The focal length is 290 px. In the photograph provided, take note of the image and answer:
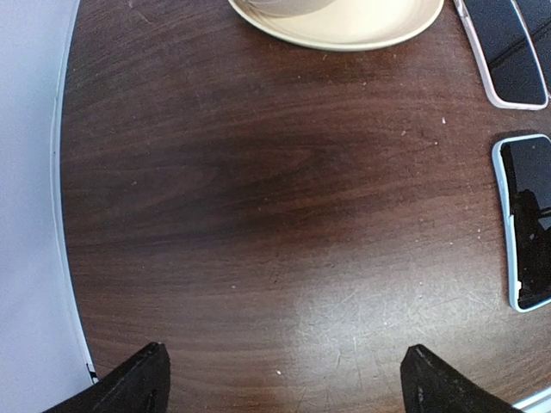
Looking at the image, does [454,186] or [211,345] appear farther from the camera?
[211,345]

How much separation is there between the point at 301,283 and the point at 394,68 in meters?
0.190

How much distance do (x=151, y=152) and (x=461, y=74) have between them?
0.916ft

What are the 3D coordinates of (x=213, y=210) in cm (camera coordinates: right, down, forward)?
(-5.4, -0.4, 22.2)

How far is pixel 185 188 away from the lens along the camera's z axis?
22.4 cm

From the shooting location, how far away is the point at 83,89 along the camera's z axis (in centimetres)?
23.8

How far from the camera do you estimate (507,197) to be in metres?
0.185

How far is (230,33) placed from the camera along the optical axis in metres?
0.221

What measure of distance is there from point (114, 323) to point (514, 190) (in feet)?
1.233

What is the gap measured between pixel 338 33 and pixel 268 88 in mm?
76

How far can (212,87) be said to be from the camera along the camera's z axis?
0.222 m

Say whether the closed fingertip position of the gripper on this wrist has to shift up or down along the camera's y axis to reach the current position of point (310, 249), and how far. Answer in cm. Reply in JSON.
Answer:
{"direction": "up", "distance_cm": 2.8}

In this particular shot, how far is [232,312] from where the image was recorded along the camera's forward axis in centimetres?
22.0

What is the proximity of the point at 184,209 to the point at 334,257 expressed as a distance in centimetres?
12.3

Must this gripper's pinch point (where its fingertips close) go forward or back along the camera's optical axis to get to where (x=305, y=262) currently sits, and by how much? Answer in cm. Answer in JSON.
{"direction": "forward", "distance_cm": 12.1}

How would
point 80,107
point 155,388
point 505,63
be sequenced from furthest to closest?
point 80,107, point 505,63, point 155,388

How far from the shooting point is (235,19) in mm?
221

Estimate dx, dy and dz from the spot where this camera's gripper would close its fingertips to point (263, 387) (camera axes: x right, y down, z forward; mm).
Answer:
(-18, 94, 125)

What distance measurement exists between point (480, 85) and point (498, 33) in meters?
0.067

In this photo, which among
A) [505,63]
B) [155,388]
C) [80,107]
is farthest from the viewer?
[80,107]

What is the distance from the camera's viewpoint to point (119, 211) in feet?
0.758

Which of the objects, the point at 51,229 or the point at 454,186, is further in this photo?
the point at 51,229

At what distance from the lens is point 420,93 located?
0.205 meters

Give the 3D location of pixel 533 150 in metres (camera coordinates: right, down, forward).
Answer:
(0.217, -0.057, 0.183)

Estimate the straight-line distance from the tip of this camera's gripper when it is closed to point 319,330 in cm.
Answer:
12.9

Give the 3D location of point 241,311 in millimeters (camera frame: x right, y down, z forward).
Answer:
(-33, 75, 220)
